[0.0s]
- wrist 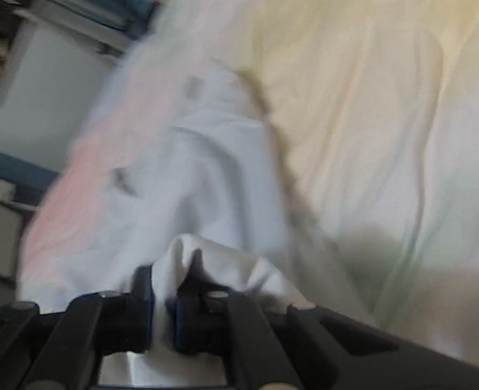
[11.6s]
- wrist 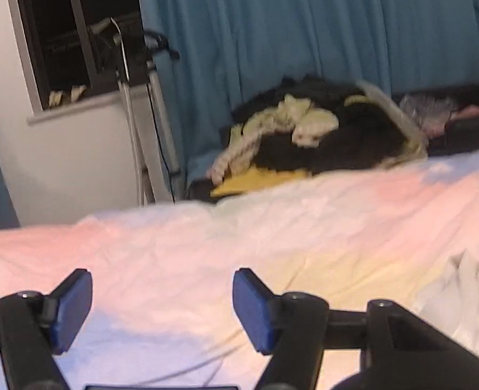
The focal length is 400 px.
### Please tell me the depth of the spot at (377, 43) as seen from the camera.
That's 1607 mm.

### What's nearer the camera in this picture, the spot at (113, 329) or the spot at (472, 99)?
The spot at (113, 329) is in front.

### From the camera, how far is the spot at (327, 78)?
I'd estimate 1692 mm.

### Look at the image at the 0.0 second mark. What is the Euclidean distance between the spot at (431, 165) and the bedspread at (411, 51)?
Roughly 78 mm.

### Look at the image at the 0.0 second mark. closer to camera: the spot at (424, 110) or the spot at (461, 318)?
It's the spot at (461, 318).

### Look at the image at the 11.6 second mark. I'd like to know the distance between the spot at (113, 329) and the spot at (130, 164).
That's roughly 1472 mm.

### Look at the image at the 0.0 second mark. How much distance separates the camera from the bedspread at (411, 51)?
Looks like 229 mm.

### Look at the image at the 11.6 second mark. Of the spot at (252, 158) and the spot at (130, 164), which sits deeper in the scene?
Farther: the spot at (130, 164)

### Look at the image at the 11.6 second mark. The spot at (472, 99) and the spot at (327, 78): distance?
They're about 726 mm apart.

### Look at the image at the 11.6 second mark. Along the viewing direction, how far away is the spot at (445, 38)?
Approximately 1604 mm.

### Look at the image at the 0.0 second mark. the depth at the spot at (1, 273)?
Roughly 1217 mm from the viewpoint.

